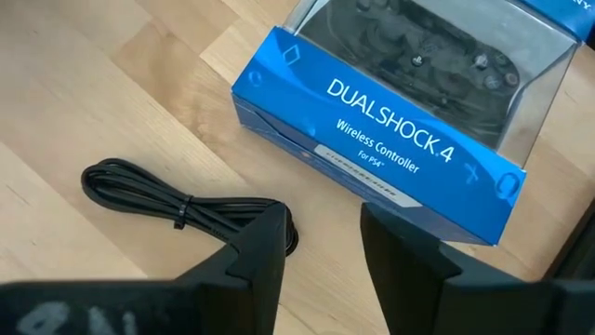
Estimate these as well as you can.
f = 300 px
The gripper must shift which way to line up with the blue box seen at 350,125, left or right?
right
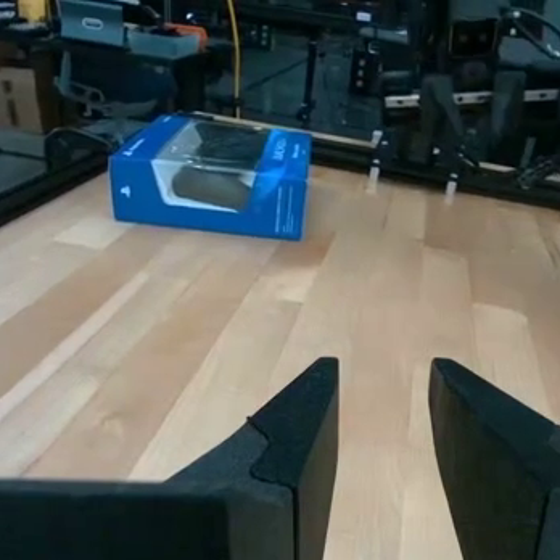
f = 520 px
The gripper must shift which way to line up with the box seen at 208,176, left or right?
left
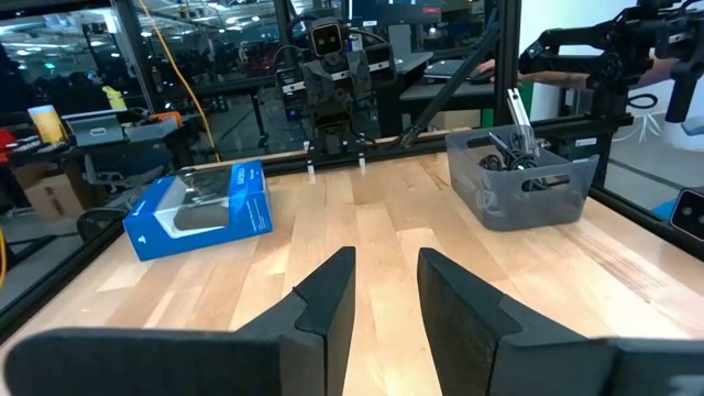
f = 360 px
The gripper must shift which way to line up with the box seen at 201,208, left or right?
left
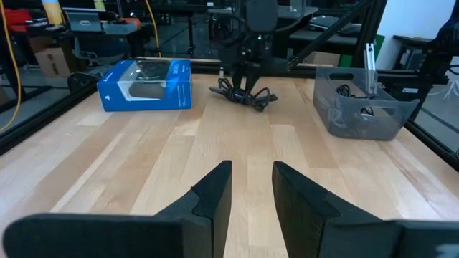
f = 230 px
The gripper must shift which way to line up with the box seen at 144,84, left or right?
left
